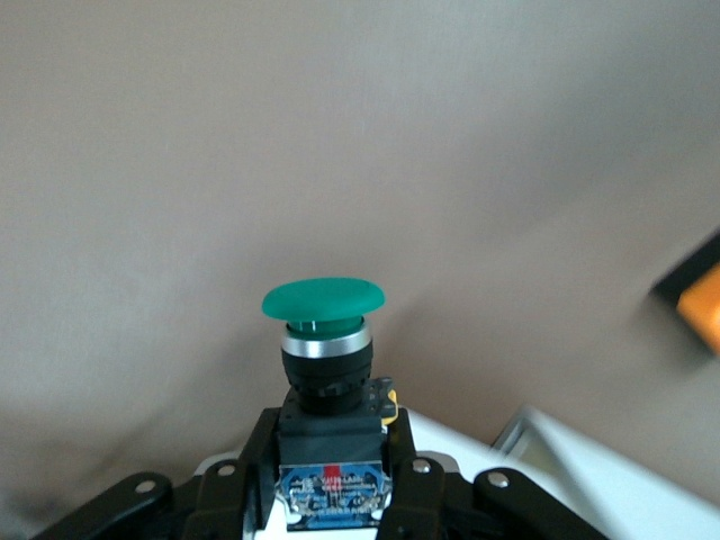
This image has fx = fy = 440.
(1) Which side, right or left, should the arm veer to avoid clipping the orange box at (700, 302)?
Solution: Left.
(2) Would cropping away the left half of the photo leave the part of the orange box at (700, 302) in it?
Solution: Yes.
